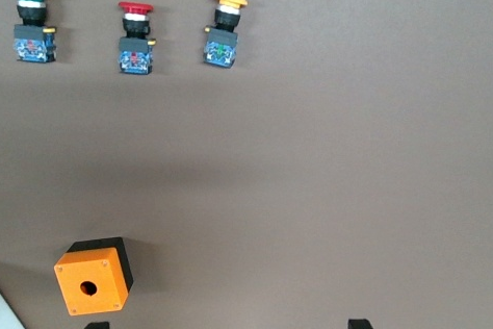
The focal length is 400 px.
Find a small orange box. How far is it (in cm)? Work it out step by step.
Location: (93, 273)
Endpoints: (89, 240), (98, 312)
Size in the image = √((98 - 89)² + (312 - 240)²) = 73 px
True size ≈ 9.7 cm
Distance = focal length × true size / size in the image = 400 × 9.7 / 73 = 53.2 cm
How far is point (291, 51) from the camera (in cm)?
49.3
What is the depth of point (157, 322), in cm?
62.0
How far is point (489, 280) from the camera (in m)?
0.615
